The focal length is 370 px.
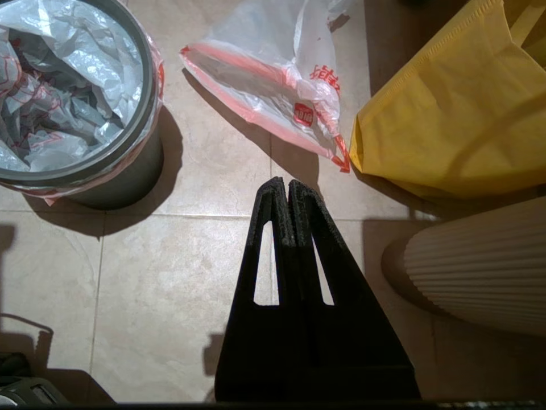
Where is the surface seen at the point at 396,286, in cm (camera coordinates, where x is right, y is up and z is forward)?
(22.3, -14.7, 67.1)

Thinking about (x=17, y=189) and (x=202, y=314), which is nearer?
(x=17, y=189)

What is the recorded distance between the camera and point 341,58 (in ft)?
2.516

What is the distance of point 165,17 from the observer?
2.441ft

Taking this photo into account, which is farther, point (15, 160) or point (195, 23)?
point (195, 23)

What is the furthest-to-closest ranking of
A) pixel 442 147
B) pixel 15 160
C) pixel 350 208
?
pixel 350 208 > pixel 442 147 > pixel 15 160

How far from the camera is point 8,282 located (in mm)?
604

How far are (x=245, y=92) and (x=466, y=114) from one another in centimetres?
35.7

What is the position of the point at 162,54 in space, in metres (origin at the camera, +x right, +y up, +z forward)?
(-0.222, 0.304, 0.731)

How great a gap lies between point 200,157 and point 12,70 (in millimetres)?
321

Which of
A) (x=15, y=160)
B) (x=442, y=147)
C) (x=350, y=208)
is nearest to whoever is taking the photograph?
(x=15, y=160)

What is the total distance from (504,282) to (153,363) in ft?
1.731

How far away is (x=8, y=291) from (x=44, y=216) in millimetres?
138

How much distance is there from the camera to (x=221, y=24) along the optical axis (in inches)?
27.11

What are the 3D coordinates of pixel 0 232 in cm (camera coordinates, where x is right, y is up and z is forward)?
(-47.6, -4.8, 61.8)

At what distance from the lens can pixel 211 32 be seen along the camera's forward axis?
682mm

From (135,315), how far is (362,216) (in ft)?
1.476

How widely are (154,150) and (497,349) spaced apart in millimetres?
711

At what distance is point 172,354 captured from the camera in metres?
0.614

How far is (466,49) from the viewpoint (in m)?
0.457

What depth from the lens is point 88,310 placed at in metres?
0.612

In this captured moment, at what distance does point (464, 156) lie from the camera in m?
0.537
